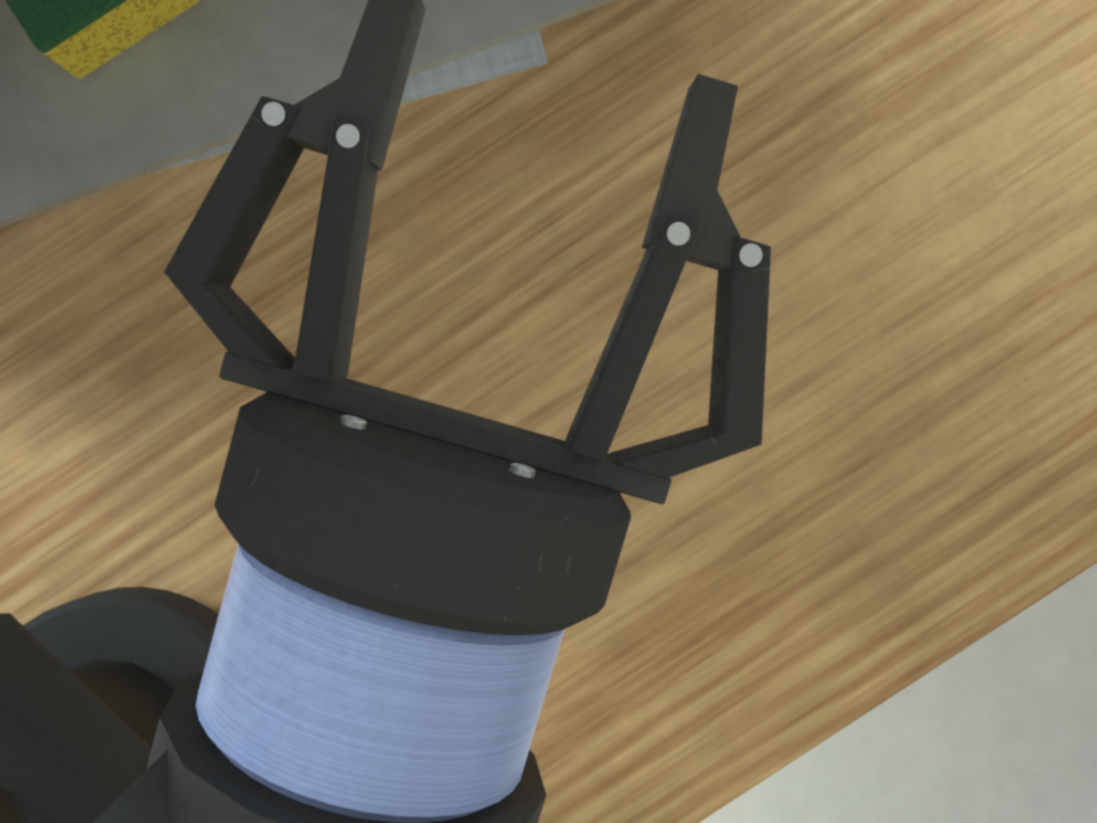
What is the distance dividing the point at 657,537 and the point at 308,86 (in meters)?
0.289

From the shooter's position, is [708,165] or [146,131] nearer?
[708,165]

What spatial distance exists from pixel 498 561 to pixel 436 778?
0.148ft

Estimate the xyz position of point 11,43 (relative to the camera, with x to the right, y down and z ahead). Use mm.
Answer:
(-273, -187, 504)

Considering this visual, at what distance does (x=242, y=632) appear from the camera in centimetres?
18.8

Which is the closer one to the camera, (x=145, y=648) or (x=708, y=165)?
(x=708, y=165)

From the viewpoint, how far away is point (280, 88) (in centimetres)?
50.2

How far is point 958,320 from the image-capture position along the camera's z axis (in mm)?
506

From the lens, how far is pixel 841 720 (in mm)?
503

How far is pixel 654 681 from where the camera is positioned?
50.4 cm

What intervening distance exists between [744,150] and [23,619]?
44.1 cm

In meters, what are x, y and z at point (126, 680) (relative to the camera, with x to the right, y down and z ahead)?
(-0.192, 0.123, 0.452)

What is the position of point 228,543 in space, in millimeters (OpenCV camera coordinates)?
(-164, 68, 508)

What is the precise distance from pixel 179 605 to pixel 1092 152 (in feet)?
1.680

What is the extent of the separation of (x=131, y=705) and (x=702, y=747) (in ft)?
0.895

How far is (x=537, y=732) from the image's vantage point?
50.5 centimetres

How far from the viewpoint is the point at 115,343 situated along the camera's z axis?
511 millimetres

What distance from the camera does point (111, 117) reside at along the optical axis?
0.503 meters

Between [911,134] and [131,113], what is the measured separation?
1.304 feet

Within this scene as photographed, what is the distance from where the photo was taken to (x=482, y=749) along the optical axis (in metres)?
0.189
